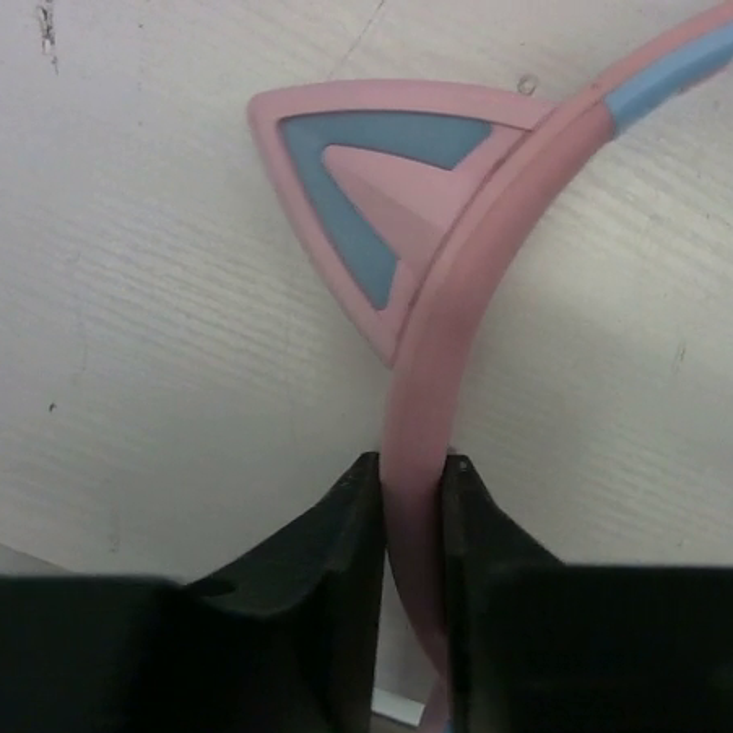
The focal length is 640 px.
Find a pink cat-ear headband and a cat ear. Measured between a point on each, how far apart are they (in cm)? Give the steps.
Pink cat-ear headband: pixel (413, 186), depth ≈ 11.5 cm
Cat ear: pixel (377, 163), depth ≈ 11.5 cm
Offset in the image plane ≈ 0.8 cm
Depth offset = 11.5 - 11.5 = 0.0 cm
Total distance = √(offset in the image plane² + depth offset²) = √(0.8² + 0.0²) = 0.8 cm
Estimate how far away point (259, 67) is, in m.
0.131
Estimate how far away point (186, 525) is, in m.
0.156
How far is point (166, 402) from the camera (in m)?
0.148
